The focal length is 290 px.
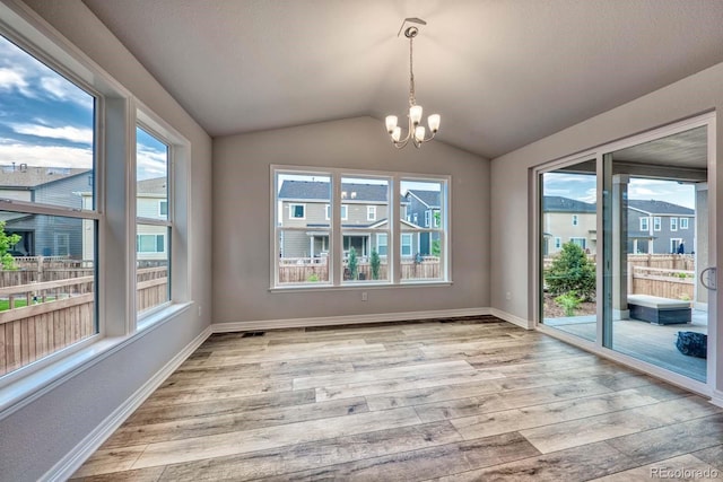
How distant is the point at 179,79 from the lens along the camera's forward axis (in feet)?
8.34

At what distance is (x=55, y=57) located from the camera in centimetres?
160

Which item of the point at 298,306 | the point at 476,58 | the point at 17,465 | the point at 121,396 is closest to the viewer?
the point at 17,465

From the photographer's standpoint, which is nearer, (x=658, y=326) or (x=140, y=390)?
(x=140, y=390)

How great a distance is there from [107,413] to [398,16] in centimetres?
350

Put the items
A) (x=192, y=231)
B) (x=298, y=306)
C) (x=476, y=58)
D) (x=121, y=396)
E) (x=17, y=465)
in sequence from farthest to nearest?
1. (x=298, y=306)
2. (x=192, y=231)
3. (x=476, y=58)
4. (x=121, y=396)
5. (x=17, y=465)

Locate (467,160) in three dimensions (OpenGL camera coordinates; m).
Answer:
(1.73, 1.31, -4.72)

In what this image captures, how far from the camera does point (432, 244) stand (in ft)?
15.4

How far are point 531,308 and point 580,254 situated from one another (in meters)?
0.98

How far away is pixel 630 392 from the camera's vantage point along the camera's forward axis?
7.83 feet

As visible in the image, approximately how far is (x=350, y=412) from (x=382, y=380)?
0.53 m

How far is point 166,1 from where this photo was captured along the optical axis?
69.5 inches

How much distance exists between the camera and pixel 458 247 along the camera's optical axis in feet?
15.4

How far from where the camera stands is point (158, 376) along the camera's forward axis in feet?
8.24

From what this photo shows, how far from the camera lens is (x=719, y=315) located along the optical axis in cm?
223

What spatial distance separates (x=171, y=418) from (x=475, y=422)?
7.01 ft

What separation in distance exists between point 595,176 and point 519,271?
1562 millimetres

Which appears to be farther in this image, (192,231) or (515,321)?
(515,321)

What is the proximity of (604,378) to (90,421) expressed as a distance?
3932mm

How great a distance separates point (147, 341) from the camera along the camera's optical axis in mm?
2359

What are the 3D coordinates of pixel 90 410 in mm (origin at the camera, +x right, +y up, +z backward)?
(-1626, -1018, -1734)

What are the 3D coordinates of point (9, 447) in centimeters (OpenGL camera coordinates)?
(-154, -91, -126)

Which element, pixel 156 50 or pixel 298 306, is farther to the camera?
pixel 298 306
